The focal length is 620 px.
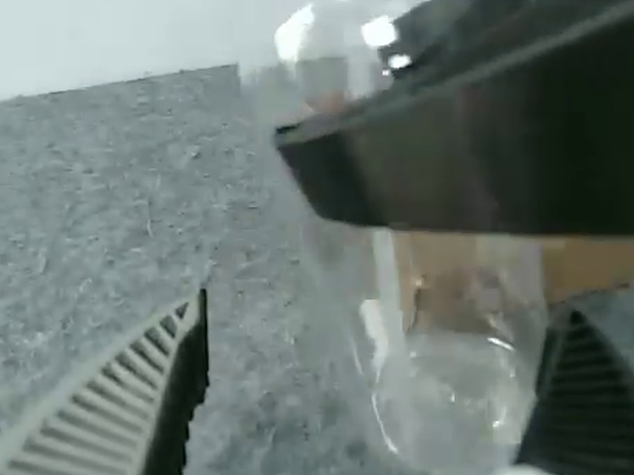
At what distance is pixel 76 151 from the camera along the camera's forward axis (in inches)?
16.10

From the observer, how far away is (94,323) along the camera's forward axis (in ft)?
1.011

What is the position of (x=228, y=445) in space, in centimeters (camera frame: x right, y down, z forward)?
(-3.8, 8.8, 26.9)

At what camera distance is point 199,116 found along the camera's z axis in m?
0.449

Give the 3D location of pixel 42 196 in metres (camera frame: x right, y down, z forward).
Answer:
(-0.169, -0.025, 0.373)

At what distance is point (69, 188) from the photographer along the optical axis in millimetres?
381

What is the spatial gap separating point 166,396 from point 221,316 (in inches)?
8.76

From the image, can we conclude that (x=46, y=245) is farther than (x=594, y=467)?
Yes

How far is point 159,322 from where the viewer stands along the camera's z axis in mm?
116

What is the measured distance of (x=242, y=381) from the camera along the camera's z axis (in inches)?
11.46

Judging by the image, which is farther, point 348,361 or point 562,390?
point 348,361

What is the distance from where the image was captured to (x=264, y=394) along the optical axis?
0.943 ft

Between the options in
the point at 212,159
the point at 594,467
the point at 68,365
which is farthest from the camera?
the point at 212,159

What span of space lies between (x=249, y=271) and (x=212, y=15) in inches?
9.55

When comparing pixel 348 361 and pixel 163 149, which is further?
pixel 163 149

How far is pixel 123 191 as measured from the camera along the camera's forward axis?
15.06 inches

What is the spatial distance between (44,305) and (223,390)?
105 mm

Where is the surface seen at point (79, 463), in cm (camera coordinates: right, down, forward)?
(-3.1, 2.9, 8.1)

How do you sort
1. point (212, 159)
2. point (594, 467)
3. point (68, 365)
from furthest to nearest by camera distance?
point (212, 159), point (68, 365), point (594, 467)

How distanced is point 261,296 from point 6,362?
0.127 metres

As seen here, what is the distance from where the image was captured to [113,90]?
1.539ft

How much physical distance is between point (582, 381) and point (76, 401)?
0.247 feet

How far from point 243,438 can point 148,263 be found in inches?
4.58
